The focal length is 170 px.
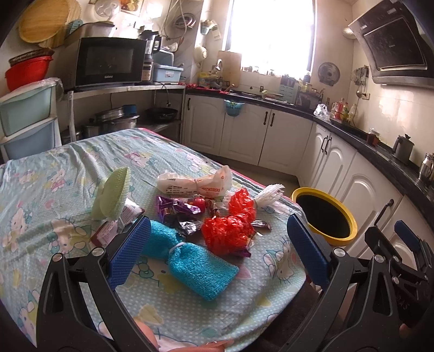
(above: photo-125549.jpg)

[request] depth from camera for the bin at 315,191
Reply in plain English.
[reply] Maybe 55.9 centimetres.
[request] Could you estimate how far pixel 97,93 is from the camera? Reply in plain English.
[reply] Looks like 61.3 centimetres.
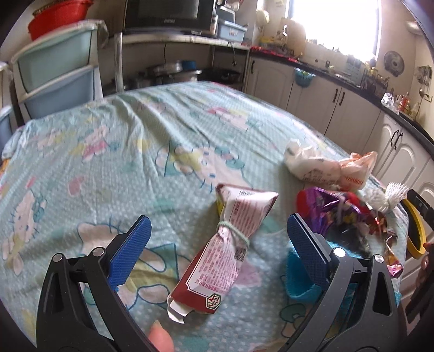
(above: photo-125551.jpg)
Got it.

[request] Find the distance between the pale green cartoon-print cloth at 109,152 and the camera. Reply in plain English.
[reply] The pale green cartoon-print cloth at 109,152 sits about 21.6 centimetres away.
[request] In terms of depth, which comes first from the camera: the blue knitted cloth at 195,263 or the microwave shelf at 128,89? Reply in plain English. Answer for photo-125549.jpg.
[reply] That would be the blue knitted cloth.
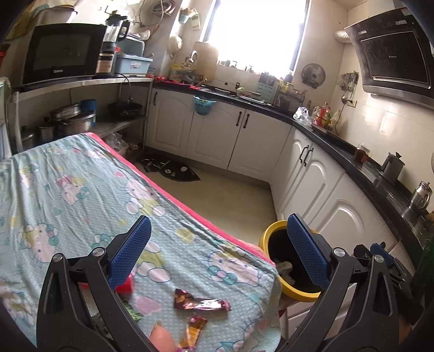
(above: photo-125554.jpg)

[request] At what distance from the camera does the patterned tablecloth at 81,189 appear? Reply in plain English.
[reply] 28.9 centimetres.
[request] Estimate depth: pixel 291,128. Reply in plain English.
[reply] I'd say 127.0 centimetres.
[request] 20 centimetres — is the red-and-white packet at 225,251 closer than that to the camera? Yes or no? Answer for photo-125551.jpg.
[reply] yes
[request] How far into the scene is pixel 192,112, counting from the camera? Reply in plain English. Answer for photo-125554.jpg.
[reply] It's roughly 134.6 centimetres from the lens.
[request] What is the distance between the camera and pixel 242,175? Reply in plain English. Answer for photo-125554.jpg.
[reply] 157.9 centimetres.
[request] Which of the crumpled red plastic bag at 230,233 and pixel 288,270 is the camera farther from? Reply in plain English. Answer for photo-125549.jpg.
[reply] Pixel 288,270 is the farther one.
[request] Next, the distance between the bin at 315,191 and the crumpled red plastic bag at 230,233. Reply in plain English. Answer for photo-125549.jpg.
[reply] I get 49.2 centimetres.
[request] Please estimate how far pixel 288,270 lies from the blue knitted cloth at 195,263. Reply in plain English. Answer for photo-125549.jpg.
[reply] Estimated: 22.0 centimetres.
